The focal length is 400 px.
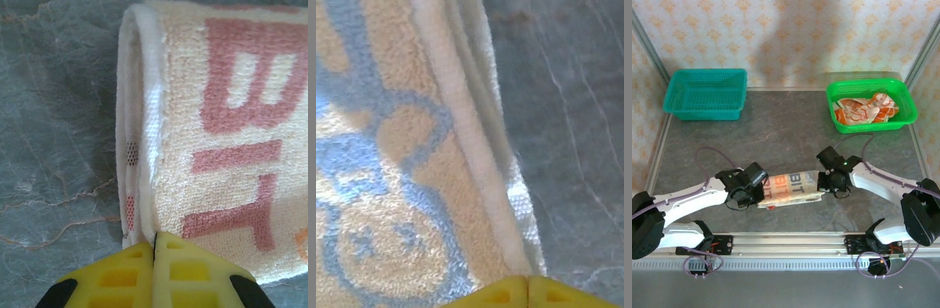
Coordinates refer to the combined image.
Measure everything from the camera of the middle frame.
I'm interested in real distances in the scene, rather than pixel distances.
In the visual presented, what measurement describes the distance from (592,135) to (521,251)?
36mm

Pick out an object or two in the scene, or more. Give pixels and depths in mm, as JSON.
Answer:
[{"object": "towel", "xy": [321, 160], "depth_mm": 112}]

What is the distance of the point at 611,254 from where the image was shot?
0.377ft

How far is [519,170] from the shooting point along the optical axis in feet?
0.346

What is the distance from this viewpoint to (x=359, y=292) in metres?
0.123

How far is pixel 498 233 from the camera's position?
0.099m

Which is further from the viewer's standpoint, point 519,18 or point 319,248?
point 319,248

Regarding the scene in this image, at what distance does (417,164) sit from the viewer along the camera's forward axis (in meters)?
0.104

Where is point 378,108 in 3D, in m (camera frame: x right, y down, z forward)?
(-0.022, -0.011, 0.103)

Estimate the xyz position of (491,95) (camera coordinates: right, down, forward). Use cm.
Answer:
(0.6, -1.4, 9.8)

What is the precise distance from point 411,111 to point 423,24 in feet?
0.070

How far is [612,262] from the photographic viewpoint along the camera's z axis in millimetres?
116

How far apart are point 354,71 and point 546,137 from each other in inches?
2.06

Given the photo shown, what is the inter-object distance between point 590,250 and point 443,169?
0.169 feet

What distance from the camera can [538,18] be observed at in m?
0.100

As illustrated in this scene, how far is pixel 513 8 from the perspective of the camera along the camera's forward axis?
0.334 ft
